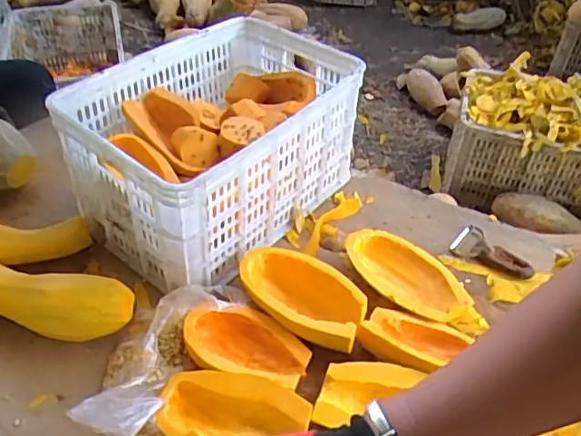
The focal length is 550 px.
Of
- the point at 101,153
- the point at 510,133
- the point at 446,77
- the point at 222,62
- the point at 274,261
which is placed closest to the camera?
the point at 101,153

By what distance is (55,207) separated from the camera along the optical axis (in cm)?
129.7

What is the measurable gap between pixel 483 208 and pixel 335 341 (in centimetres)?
109.9

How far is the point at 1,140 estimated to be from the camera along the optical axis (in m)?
1.20

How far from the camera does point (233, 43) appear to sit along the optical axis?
130.6 centimetres

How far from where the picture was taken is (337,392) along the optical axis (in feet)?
2.91

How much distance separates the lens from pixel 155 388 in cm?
88.2

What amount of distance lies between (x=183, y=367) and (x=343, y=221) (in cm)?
49.5

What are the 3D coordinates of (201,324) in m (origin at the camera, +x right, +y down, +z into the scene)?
(-0.155, 0.185, 0.989)

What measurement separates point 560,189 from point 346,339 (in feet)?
3.61

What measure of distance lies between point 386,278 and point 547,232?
74.5 centimetres

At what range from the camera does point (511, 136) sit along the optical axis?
5.277 feet

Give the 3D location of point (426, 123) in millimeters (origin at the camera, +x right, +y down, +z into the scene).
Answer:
(557, -387, 2221)

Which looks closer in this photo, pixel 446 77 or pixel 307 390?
pixel 307 390

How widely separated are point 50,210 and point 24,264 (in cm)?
21.7

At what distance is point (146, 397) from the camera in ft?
2.84

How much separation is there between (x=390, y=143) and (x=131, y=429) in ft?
5.17

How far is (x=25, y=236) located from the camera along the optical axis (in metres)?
1.12

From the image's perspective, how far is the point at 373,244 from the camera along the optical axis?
1.13 metres

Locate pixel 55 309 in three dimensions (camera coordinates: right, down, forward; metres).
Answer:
(-0.391, 0.151, 0.950)

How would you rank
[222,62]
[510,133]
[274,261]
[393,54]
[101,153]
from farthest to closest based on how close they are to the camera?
[393,54] → [510,133] → [222,62] → [274,261] → [101,153]

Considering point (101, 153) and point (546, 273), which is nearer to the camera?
point (101, 153)

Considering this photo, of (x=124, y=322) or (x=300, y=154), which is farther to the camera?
(x=300, y=154)
